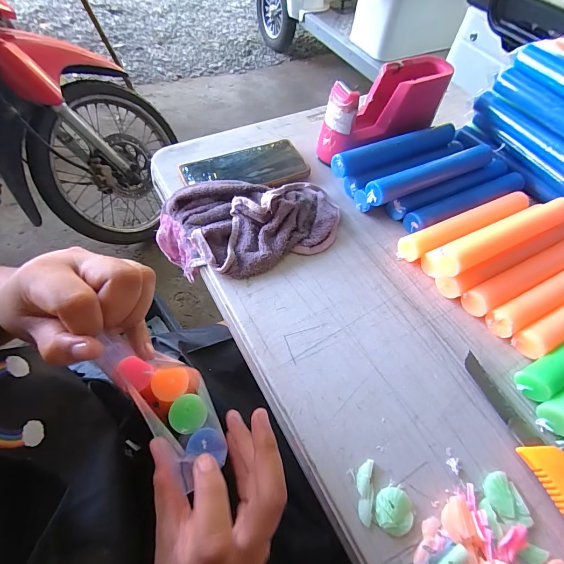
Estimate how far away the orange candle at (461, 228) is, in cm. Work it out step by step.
Opposite edges: (396, 254), (529, 200)
Real size ≈ 17.9 cm
Size in the image = √((529 − 396)² + (254 − 200)²) = 144 px
Focal length ≈ 320 px
Depth = focal length × real size ÷ size in the image = 320 × 17.9 ÷ 144 = 39.8 cm
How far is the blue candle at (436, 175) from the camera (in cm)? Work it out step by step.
Opposite edges: (366, 198), (494, 153)
Real size ≈ 17.4 cm
Size in the image = √((494 − 366)² + (198 − 153)²) = 136 px
Depth = focal length × real size ÷ size in the image = 320 × 17.4 ÷ 136 = 40.9 cm
